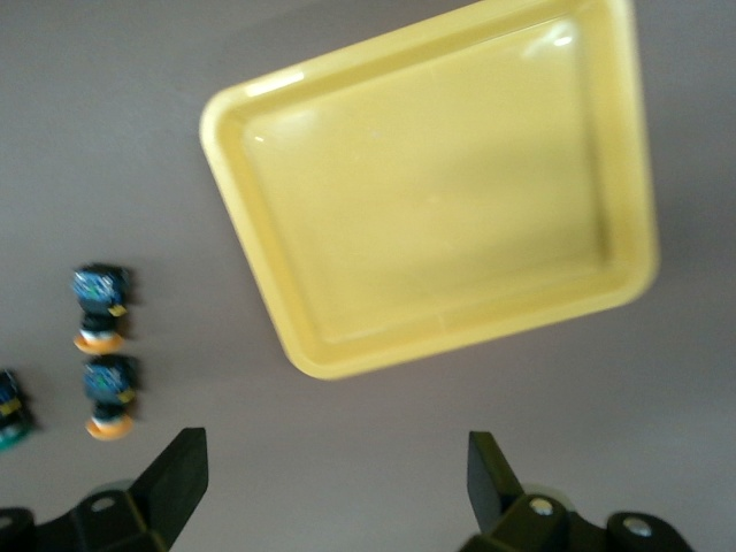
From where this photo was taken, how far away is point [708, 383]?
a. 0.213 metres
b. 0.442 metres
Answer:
b
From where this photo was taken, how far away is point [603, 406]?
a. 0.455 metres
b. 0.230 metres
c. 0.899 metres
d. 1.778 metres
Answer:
a
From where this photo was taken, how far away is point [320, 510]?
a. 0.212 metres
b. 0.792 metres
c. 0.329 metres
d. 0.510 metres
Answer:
d
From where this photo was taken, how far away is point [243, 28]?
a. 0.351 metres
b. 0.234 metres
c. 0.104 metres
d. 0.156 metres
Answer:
a
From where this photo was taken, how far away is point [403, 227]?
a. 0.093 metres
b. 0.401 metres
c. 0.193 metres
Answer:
b
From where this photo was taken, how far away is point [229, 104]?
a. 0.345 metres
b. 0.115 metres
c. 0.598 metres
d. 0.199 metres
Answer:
a
